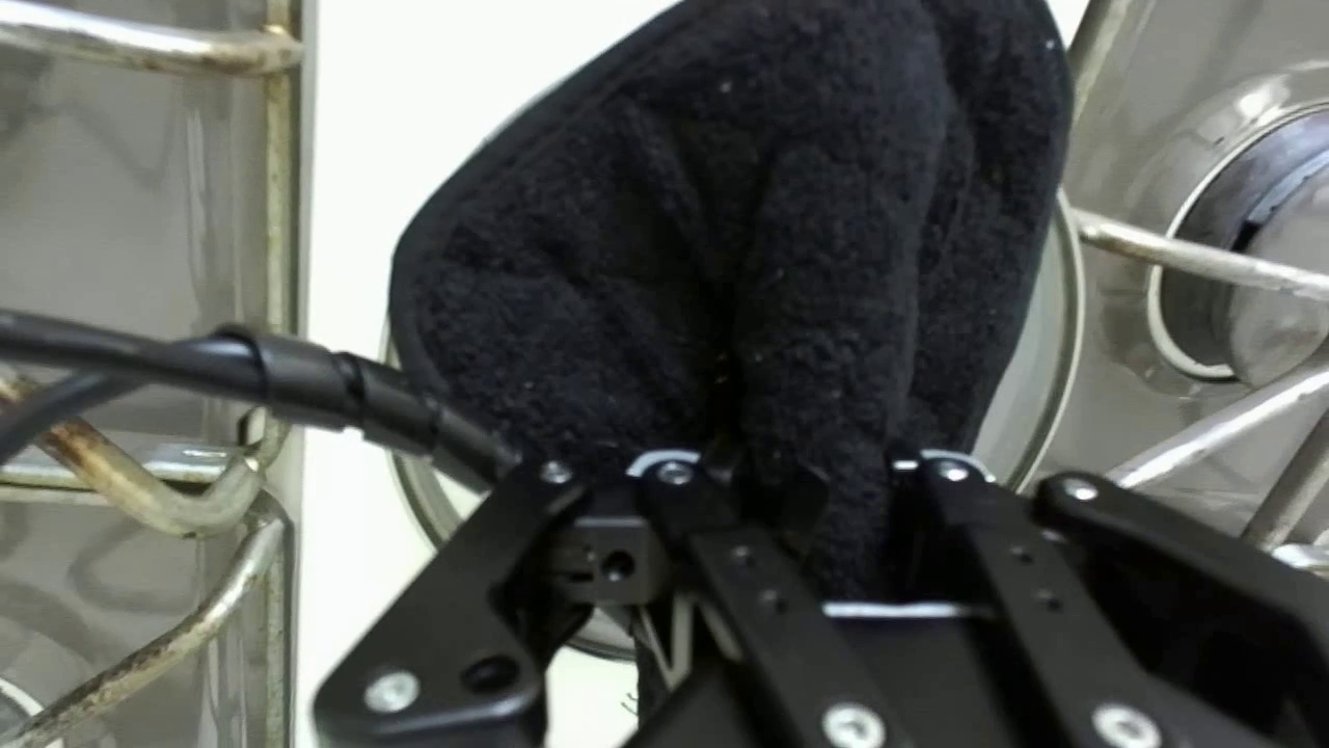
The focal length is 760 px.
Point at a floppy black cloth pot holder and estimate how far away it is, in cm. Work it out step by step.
Position in the image: (715, 249)
Endpoints: (535, 102), (1018, 340)
Span in pixels = sqrt((1018 - 535)^2 + (340 - 102)^2) = 538 px
Physical span ≈ 10.5 cm
Depth = focal length * physical span / span in pixels = 760 * 10.5 / 538 = 14.8 cm
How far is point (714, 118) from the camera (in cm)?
13.0
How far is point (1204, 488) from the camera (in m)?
0.28
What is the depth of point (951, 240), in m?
0.15
